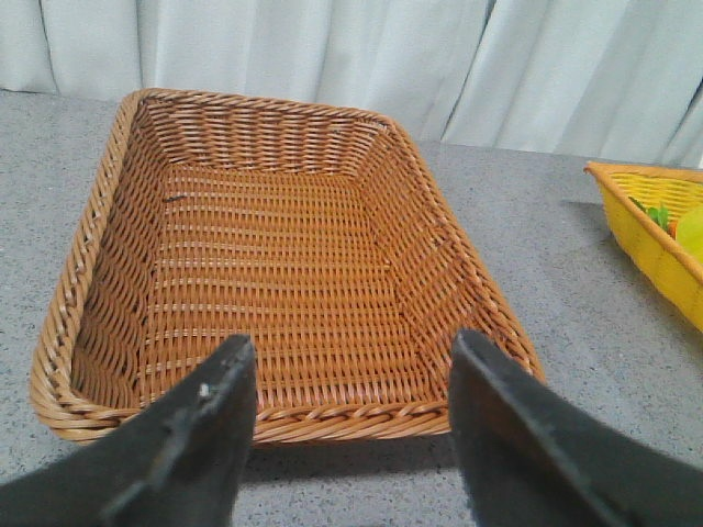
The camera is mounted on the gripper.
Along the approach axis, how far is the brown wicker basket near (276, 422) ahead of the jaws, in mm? Close to 92mm.
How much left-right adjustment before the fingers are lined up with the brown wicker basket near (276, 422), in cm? I'd say 3.0cm to the left.
